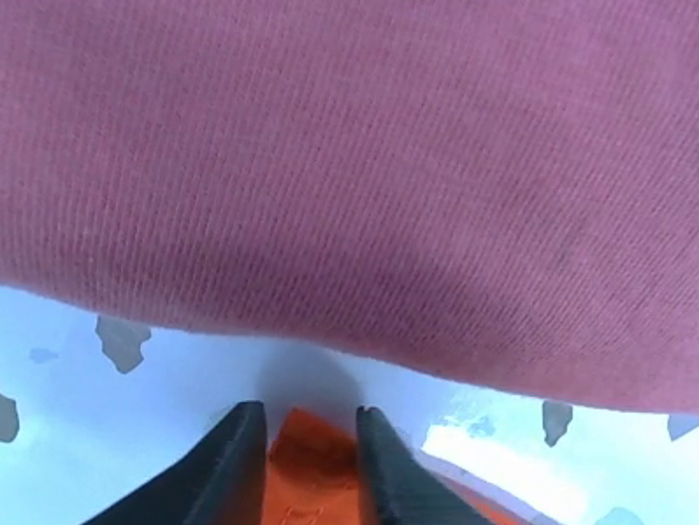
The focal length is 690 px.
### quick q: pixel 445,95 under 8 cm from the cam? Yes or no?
Yes.

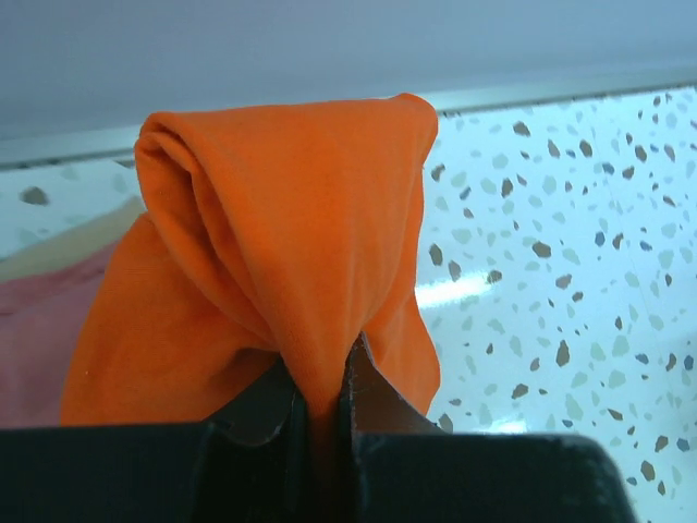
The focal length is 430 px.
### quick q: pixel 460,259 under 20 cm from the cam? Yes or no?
No.

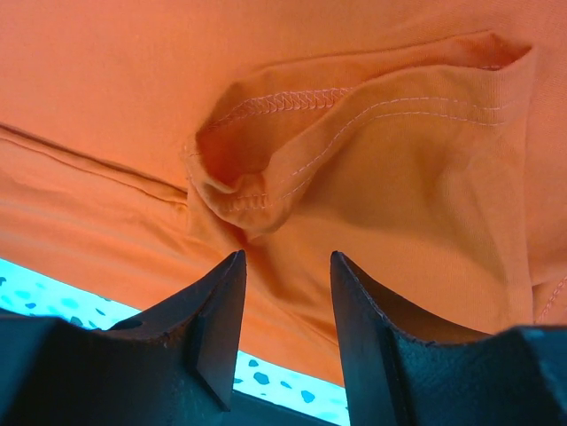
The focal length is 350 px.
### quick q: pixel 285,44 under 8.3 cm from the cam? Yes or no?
No.

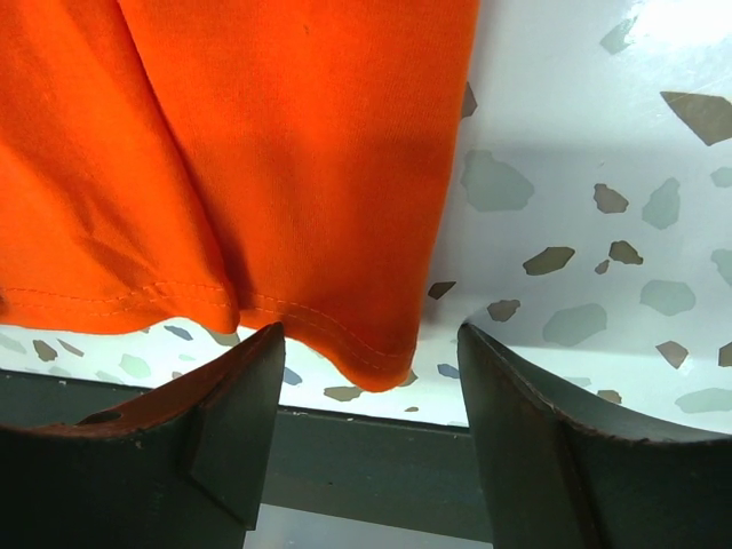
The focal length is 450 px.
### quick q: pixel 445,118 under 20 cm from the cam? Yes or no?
Yes.

